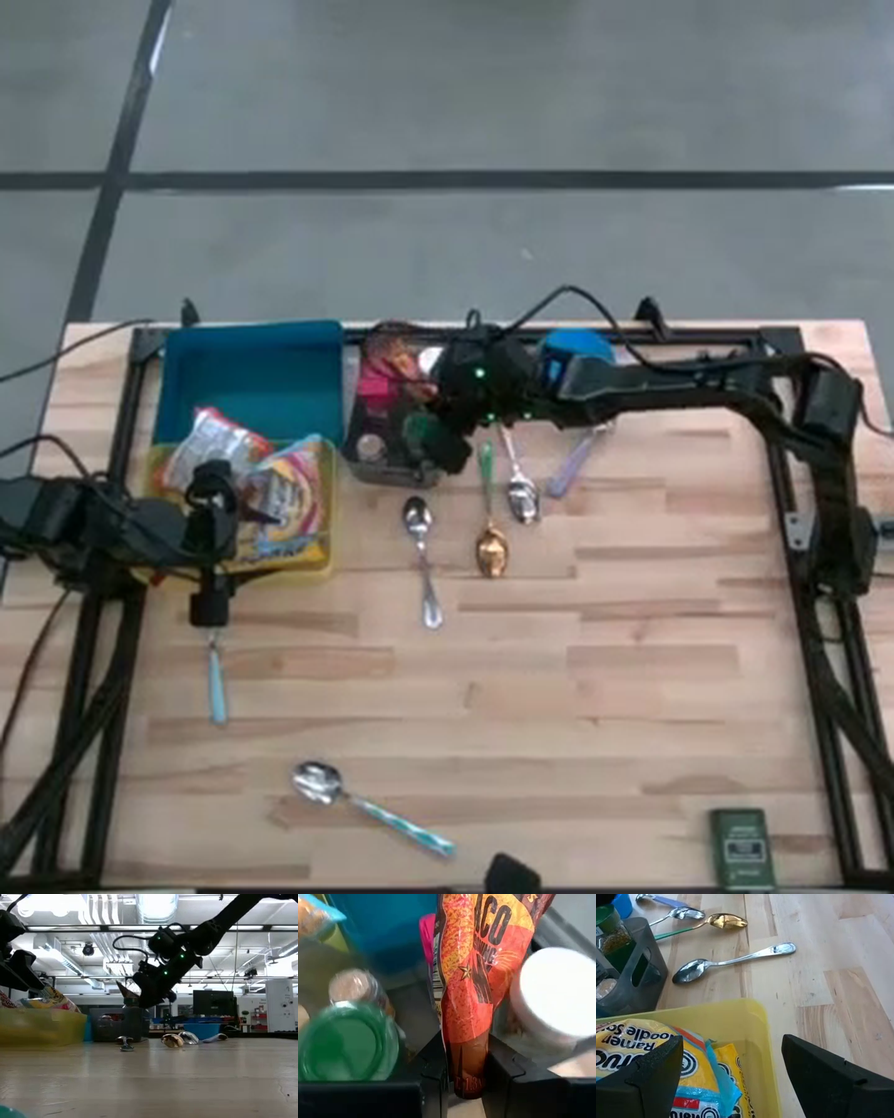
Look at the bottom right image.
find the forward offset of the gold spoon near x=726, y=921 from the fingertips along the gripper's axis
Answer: 26.2 centimetres
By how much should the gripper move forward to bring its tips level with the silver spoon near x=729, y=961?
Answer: 19.8 centimetres
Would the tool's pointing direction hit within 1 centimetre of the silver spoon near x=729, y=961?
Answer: no
